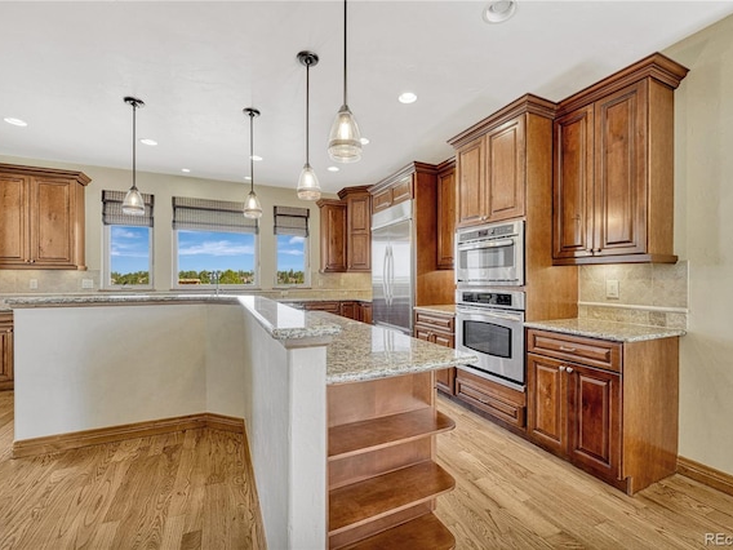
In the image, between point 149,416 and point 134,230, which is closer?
point 149,416

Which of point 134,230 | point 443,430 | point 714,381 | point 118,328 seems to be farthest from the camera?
point 134,230

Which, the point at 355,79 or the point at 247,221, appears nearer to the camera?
the point at 355,79

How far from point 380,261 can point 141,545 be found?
3546mm

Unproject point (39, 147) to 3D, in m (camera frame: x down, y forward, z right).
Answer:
(-1.41, 4.06, -3.63)

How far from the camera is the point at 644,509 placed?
189cm

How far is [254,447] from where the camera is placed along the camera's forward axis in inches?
83.8

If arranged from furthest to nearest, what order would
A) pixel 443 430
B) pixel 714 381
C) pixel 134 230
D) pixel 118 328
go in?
pixel 134 230 → pixel 118 328 → pixel 714 381 → pixel 443 430

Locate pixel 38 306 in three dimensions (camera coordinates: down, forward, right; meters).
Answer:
(0.22, 2.54, -2.28)

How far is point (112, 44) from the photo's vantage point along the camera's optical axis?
88.6 inches

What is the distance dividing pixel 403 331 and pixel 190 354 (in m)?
2.26

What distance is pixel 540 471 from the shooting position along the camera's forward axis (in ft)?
7.44

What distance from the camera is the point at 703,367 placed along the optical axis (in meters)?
2.15

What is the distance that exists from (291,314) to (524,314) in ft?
6.45

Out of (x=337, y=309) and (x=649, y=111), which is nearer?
(x=649, y=111)

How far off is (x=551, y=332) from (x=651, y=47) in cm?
188

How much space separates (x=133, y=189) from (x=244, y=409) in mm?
2177

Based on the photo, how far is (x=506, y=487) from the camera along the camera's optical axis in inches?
82.7

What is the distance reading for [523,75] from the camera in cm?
246

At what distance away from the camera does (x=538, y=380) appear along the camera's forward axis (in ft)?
8.37

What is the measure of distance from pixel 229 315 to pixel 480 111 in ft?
8.88

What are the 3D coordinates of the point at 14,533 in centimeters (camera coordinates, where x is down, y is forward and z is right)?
(126, 178, -170)

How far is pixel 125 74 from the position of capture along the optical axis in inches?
101
